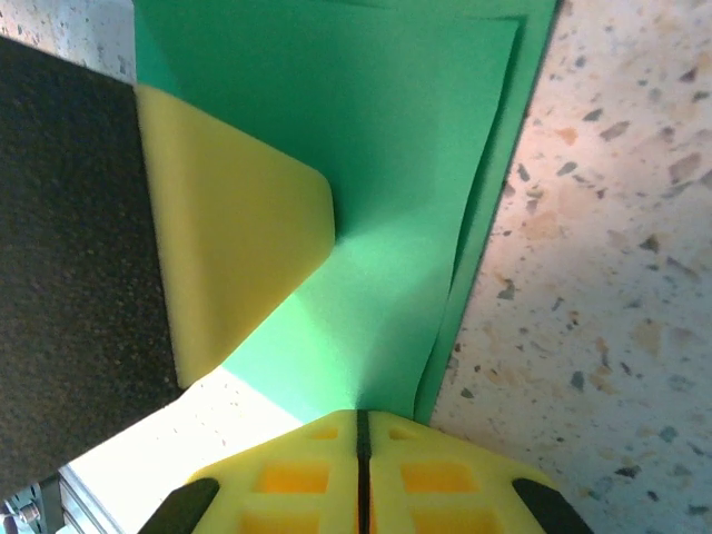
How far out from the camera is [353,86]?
7.5 centimetres

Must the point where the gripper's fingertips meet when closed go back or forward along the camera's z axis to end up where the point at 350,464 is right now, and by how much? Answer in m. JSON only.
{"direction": "back", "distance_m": 0.027}

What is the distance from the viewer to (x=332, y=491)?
59 mm

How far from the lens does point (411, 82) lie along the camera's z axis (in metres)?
0.069

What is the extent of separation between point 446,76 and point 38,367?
0.065m

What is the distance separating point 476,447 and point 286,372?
50 millimetres

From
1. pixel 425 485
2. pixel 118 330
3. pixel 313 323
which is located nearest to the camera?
pixel 118 330

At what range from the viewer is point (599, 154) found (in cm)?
5.7

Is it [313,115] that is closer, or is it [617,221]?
[617,221]

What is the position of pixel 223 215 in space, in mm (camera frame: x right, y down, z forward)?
(-17, -7, 54)

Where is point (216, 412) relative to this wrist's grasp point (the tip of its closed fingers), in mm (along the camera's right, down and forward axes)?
(-43, 7, 36)

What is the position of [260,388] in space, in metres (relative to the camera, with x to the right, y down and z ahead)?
(-0.025, 0.031, 0.113)

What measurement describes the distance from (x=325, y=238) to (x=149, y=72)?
68 millimetres

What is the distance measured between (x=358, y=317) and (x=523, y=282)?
0.033 m

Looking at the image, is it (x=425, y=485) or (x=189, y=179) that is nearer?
(x=189, y=179)

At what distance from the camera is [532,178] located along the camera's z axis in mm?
63

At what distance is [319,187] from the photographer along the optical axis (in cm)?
7.5

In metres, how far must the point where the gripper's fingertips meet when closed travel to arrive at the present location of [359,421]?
0.013

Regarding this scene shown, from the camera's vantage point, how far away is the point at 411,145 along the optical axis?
0.235 ft

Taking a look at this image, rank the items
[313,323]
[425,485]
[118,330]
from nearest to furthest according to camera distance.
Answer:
[118,330]
[425,485]
[313,323]

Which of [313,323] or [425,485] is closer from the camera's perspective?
[425,485]

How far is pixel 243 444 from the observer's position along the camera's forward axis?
0.125 metres

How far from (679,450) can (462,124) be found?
0.184ft

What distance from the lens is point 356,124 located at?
76 mm

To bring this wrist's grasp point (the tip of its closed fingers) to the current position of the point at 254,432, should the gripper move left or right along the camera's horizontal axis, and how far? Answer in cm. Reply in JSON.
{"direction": "left", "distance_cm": 3.0}

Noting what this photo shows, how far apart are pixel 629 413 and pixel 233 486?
0.190 ft

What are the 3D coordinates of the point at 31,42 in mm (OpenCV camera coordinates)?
(-102, -71, 135)
